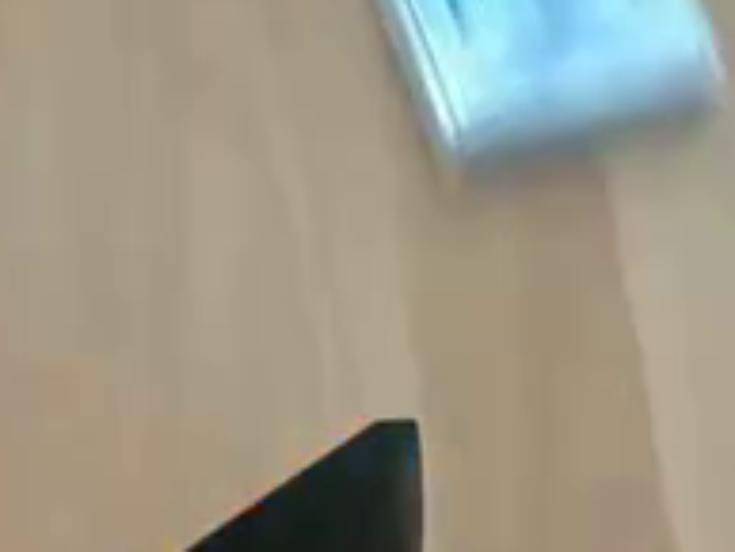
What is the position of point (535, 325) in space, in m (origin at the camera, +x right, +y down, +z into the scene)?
(0.036, 0.010, 0.260)

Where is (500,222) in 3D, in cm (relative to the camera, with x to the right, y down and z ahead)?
(3.0, -1.2, 26.9)

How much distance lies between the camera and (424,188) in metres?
0.272

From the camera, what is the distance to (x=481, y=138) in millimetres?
260

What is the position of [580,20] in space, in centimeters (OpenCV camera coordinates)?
(4.8, -5.6, 26.6)

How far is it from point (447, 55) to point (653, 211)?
5.7 cm

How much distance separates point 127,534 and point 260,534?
17.1 cm

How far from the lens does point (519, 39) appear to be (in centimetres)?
26.4

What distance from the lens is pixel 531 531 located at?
0.799ft

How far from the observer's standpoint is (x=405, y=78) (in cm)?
28.3

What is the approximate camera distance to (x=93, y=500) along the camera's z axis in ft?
0.810

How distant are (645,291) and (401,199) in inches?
2.24

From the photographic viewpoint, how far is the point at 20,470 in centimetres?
24.9

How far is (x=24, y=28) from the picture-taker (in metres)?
0.287

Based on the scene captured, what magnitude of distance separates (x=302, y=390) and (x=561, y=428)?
2.11 inches

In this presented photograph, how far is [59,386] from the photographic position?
25.6 cm
